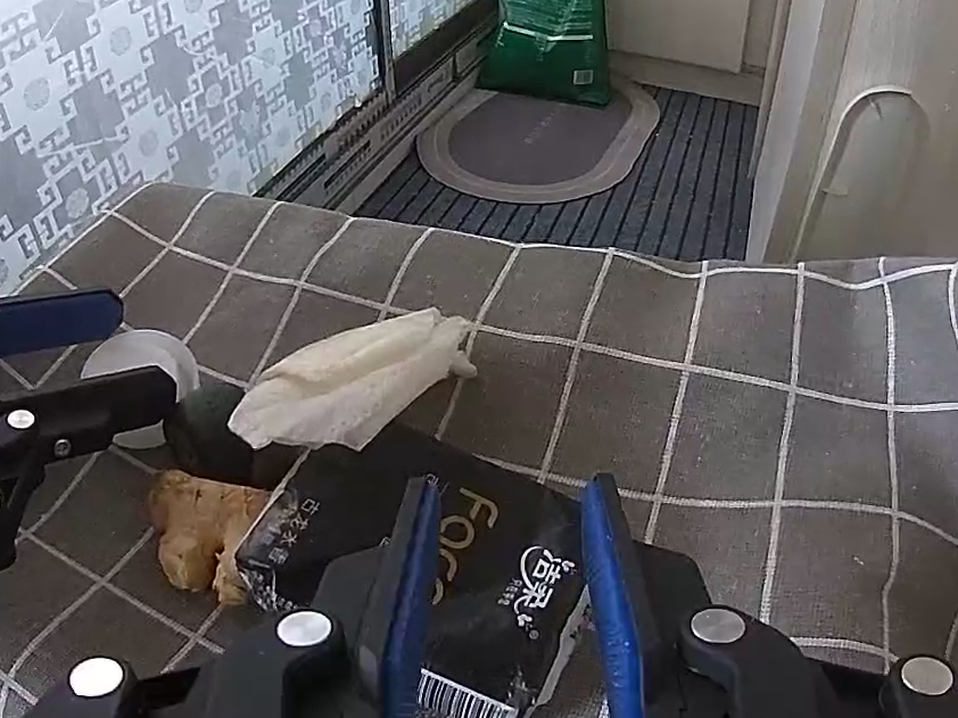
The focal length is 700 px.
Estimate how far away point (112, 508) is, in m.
0.17
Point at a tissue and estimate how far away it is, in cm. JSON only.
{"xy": [365, 384], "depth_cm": 15.5}
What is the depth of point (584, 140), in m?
1.23
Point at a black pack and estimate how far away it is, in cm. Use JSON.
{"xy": [501, 589], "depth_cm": 14.0}
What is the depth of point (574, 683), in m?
0.14
